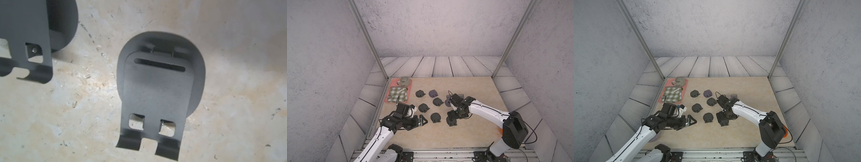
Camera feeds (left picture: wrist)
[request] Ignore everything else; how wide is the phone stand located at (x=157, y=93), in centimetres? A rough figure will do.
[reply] 8cm
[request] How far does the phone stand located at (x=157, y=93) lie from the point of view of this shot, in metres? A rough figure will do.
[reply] 0.15m
